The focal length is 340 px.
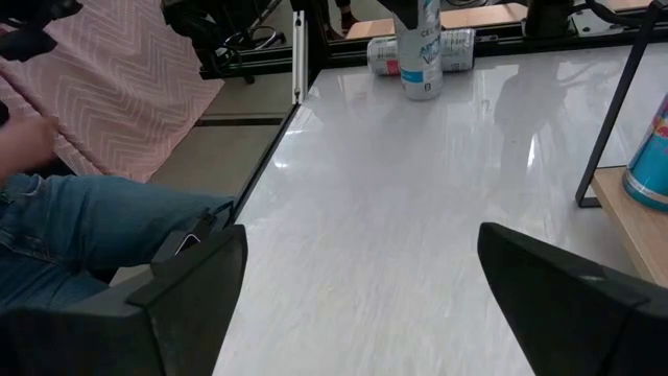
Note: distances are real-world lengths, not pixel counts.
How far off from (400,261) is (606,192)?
178 millimetres

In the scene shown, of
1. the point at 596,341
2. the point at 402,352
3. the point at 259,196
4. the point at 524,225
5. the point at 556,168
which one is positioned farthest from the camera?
the point at 259,196

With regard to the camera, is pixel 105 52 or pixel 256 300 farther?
pixel 105 52

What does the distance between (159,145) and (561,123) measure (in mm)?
2107

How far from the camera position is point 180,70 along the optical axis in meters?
2.159

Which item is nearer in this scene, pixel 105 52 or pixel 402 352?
pixel 402 352

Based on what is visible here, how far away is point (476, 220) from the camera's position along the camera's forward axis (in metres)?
0.336

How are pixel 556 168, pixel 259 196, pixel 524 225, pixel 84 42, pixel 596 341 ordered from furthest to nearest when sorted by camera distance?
pixel 84 42
pixel 259 196
pixel 556 168
pixel 524 225
pixel 596 341

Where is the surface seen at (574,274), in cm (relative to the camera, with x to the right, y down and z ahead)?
(5.1, 1.8, 7.1)

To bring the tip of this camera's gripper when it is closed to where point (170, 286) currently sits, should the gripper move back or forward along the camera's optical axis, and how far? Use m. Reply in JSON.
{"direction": "back", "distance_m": 0.044}

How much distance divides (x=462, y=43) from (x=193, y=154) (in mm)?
1775

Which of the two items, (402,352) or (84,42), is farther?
(84,42)

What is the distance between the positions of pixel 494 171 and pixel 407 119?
14.5 cm

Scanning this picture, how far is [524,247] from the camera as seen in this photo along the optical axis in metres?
0.086

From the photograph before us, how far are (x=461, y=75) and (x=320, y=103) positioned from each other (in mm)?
220

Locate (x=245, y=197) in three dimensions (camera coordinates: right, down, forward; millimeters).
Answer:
(-110, 12, 441)

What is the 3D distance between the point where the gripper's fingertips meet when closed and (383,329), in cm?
20.6

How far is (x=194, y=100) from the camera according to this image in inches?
89.16

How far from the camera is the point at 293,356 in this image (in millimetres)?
288

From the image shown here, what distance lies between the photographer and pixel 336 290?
1.054 feet

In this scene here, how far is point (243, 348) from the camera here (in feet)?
0.997

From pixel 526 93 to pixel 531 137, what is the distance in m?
0.089

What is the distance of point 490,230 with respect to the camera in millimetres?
102

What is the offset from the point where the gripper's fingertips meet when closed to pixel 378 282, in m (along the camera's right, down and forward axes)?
(0.034, 0.069, 0.207)

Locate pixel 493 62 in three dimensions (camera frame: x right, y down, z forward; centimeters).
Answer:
(24.6, -19.1, 51.3)

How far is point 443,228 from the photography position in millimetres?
340

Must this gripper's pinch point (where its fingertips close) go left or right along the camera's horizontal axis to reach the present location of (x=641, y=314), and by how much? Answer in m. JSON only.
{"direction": "right", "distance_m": 0.043}
